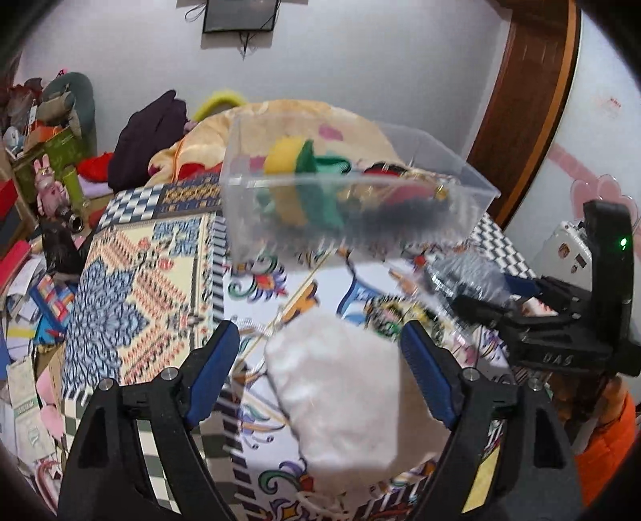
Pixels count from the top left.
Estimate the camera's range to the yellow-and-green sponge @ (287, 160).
0.152 m
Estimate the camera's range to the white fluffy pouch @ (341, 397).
0.103 m
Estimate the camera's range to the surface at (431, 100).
1.530 m
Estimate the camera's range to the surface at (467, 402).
0.055 m
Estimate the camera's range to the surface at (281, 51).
1.056 m
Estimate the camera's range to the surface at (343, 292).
0.184 m
